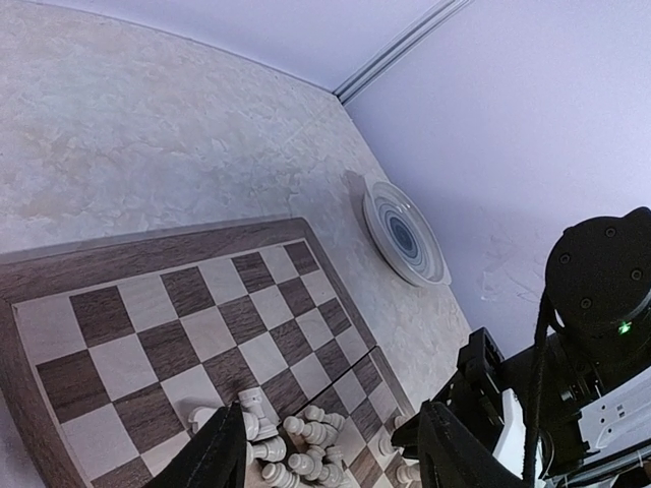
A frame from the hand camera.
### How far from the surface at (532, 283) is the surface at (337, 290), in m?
0.473 metres

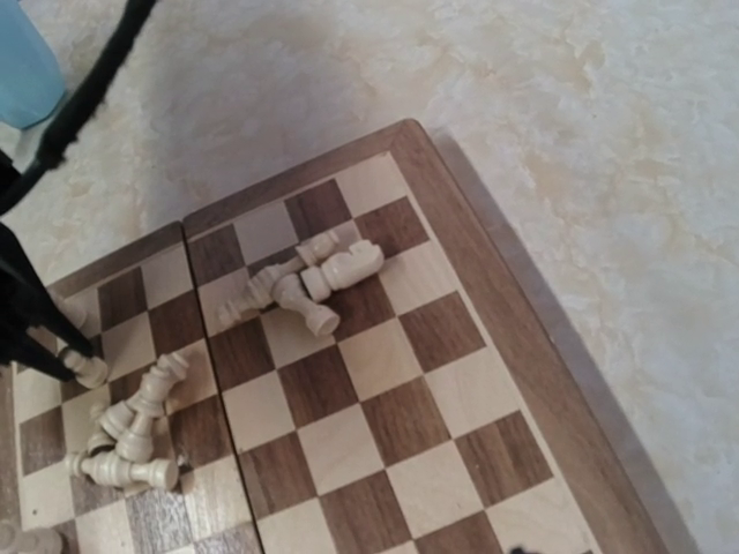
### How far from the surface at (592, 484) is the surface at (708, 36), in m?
0.306 metres

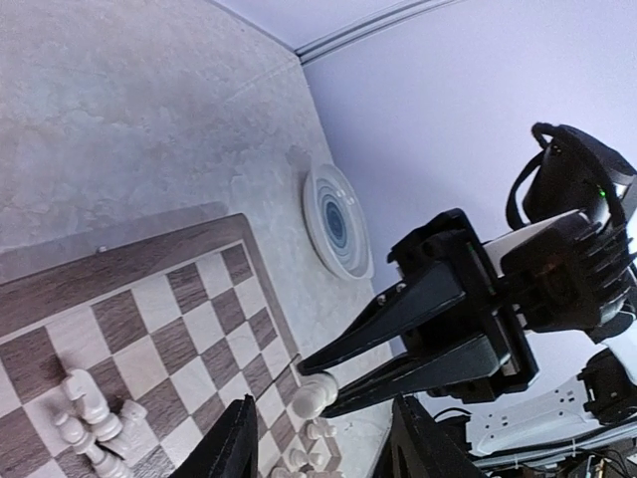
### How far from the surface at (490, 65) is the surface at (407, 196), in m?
0.314 metres

